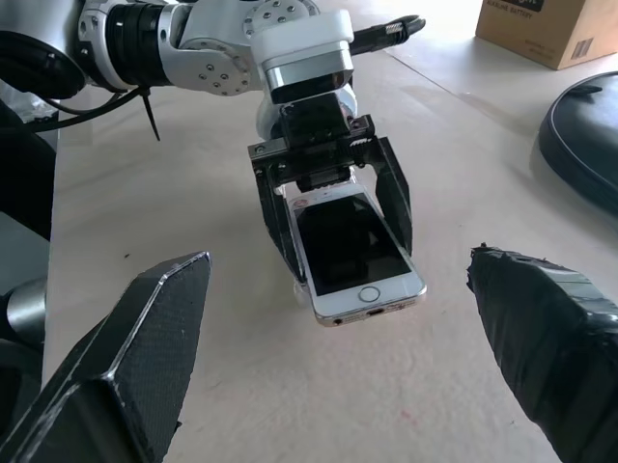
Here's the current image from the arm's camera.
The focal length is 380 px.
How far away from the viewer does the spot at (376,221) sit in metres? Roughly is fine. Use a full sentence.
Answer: The distance from the camera to the spot at (376,221) comes out to 0.24 metres.
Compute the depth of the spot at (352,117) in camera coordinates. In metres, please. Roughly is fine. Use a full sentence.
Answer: The range from the camera to the spot at (352,117) is 0.23 metres.
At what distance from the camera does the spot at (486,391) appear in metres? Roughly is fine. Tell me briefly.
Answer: The spot at (486,391) is at a depth of 0.19 metres.
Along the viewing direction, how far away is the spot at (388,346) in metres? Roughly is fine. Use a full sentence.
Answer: The spot at (388,346) lies at roughly 0.21 metres from the camera.
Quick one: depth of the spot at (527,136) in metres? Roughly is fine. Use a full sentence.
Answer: The distance between the lens and the spot at (527,136) is 0.34 metres.
